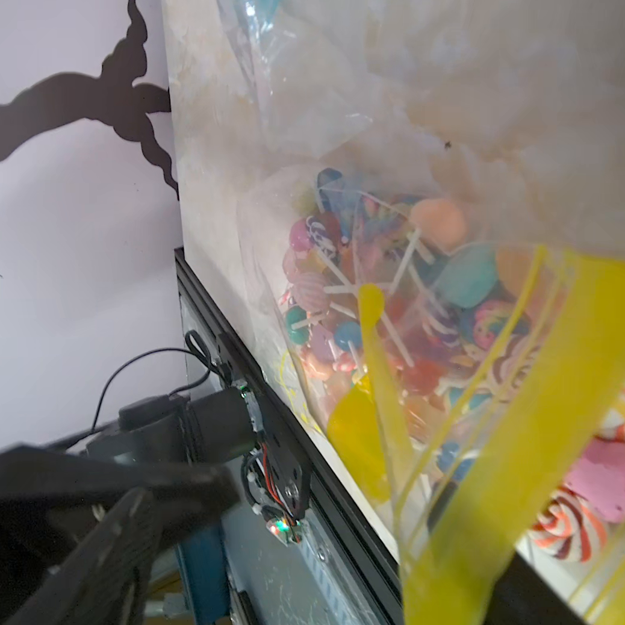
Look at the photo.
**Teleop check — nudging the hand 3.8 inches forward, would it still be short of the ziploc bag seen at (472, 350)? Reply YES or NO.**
NO

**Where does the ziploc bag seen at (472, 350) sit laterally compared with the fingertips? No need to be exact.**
It's 3 inches to the right.

